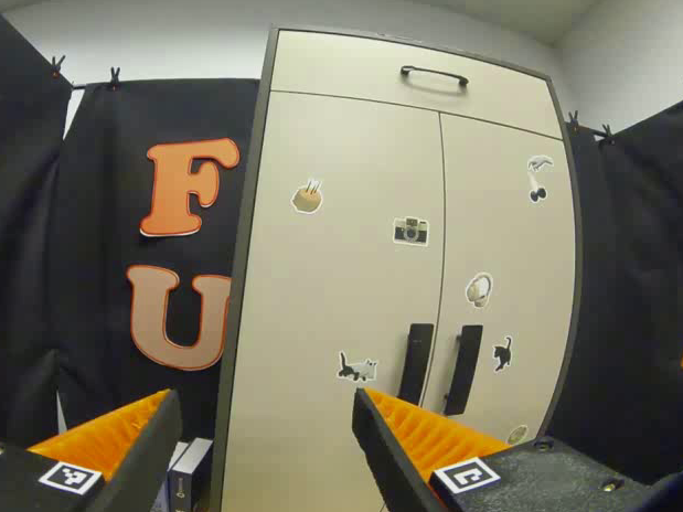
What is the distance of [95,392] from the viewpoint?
76.0 centimetres

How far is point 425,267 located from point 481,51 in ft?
6.80

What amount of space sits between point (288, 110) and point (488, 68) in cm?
38.9

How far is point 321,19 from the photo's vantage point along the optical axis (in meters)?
1.49

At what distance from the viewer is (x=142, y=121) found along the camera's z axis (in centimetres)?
83.4

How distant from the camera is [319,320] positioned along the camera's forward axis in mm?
420

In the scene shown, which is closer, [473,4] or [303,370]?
[303,370]

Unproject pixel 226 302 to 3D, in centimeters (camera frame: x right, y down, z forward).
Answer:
(-28.1, 13.7, 83.9)

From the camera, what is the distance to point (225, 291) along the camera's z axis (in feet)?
2.75

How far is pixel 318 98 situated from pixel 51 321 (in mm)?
899

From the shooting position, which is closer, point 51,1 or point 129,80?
point 129,80

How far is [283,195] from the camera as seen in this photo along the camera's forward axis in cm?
42.5

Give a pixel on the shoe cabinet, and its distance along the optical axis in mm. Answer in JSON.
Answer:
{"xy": [338, 437], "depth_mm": 415}

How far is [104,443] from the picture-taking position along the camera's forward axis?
0.269 ft

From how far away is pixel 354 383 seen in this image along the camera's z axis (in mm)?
423

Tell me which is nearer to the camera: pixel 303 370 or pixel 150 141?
pixel 303 370

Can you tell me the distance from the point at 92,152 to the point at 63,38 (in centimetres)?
130.5

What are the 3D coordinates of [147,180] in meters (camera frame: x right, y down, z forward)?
(-0.513, -0.225, 0.817)
